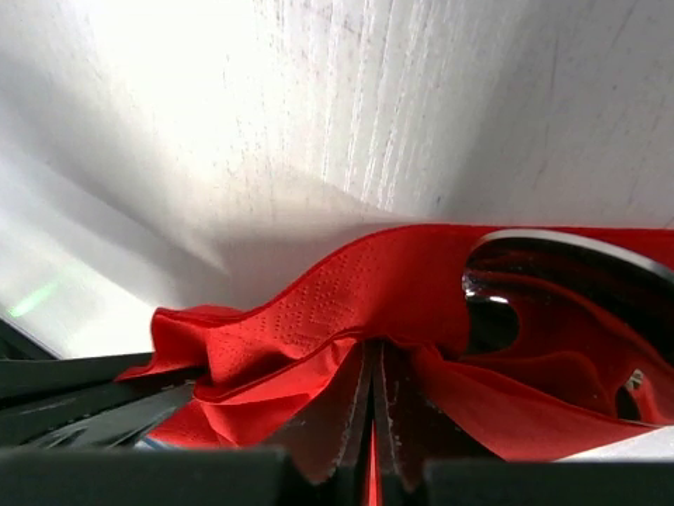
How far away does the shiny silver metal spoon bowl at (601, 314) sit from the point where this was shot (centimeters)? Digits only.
10
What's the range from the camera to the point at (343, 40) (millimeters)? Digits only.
98
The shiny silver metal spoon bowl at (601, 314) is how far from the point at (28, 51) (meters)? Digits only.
0.17
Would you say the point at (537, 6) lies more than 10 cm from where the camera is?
No.
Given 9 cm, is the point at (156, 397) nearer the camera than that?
No.
